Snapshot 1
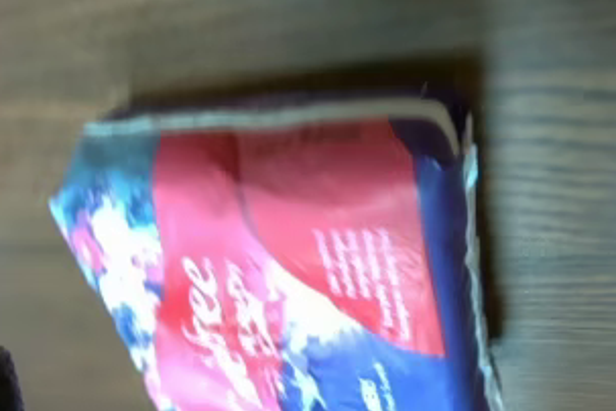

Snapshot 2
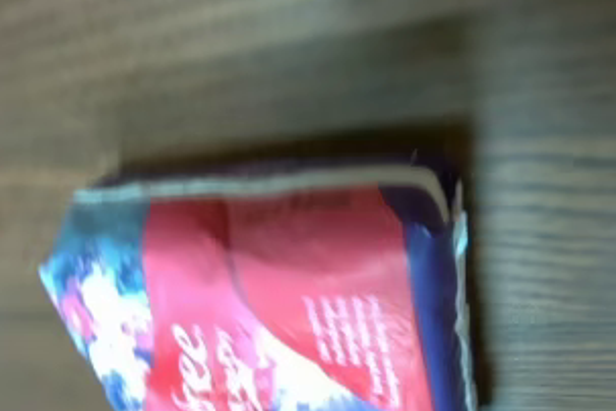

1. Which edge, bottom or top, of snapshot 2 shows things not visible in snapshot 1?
top
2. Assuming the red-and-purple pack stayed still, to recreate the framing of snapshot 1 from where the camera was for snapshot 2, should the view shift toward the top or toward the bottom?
toward the bottom
